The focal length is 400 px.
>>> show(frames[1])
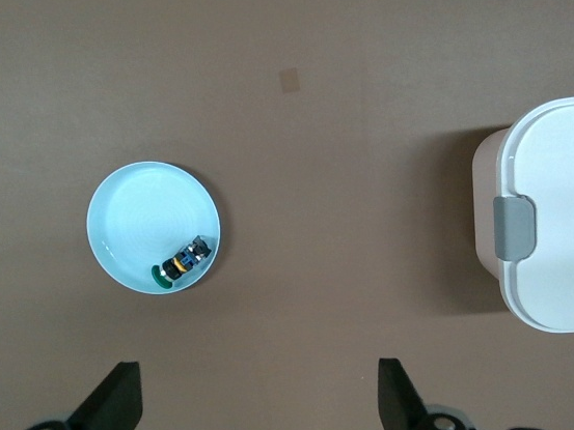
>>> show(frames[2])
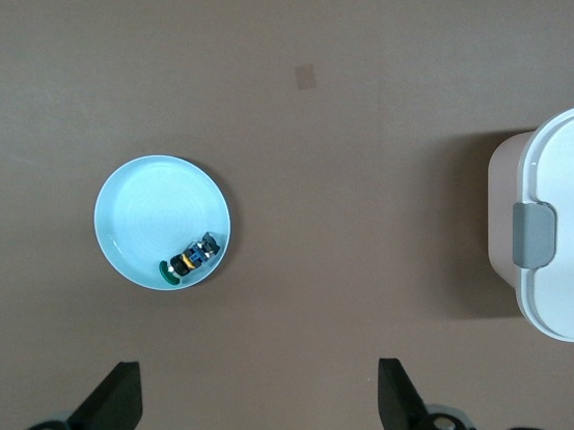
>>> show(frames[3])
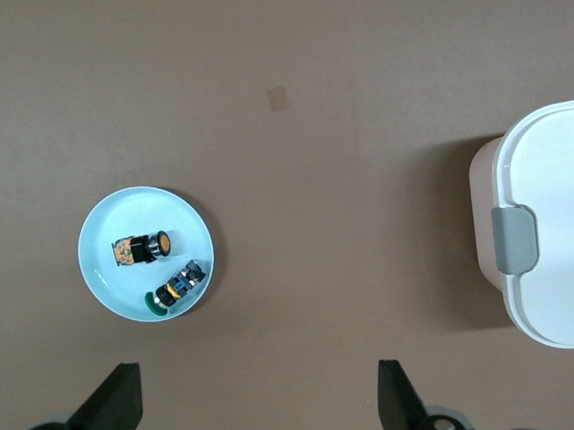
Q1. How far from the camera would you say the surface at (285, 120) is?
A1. Approximately 20.5 inches

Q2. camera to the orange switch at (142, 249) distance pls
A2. Approximately 20.5 inches

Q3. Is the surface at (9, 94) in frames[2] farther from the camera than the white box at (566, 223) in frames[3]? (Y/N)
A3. Y

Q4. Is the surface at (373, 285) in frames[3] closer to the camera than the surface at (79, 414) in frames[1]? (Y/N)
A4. N

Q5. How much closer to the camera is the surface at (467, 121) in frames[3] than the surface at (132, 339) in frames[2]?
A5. 3.1 inches

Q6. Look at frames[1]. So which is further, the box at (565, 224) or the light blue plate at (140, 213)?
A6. The light blue plate

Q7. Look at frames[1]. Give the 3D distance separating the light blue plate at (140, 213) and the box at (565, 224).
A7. Approximately 19.9 inches

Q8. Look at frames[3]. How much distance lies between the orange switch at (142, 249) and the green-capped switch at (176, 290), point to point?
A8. Approximately 2.7 inches

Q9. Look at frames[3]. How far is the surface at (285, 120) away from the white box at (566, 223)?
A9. Approximately 12.9 inches

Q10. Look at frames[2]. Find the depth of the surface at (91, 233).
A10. Approximately 22.2 inches

